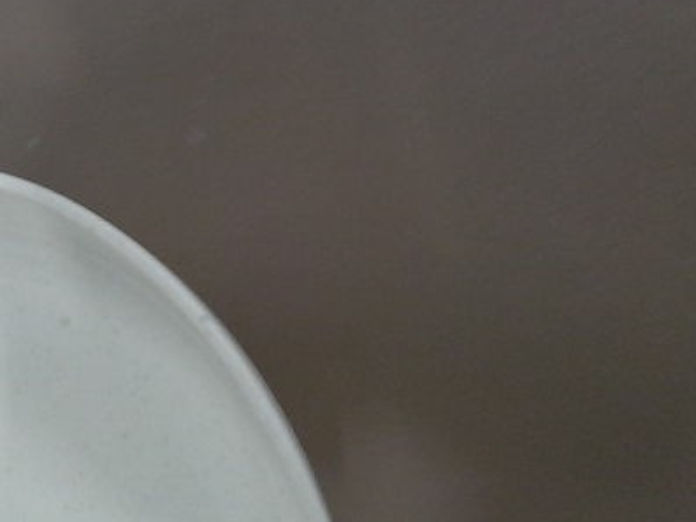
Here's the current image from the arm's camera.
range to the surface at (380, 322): 8 inches.
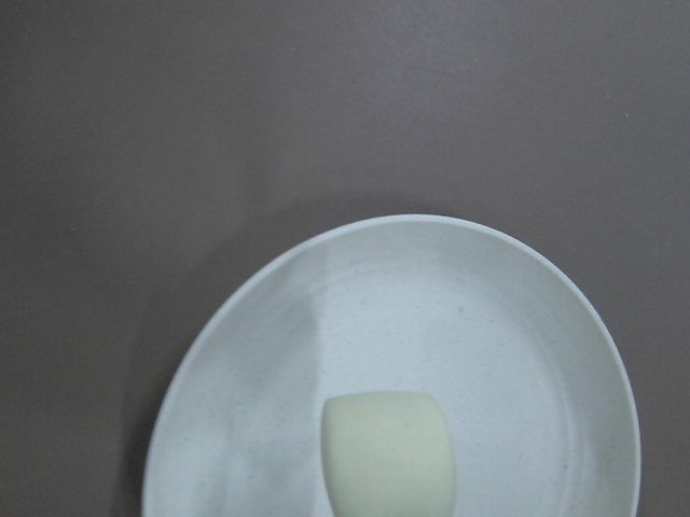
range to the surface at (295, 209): 8 inches.
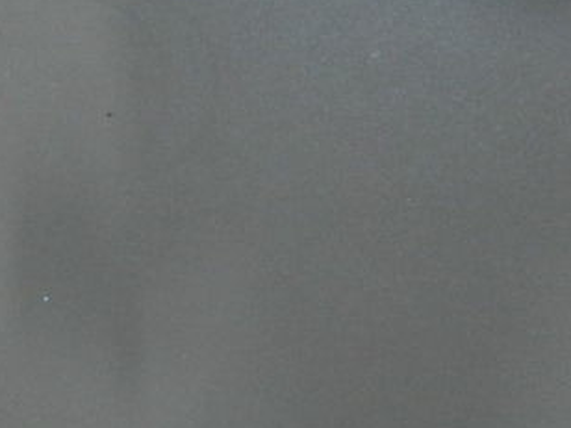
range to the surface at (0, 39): 11 inches.
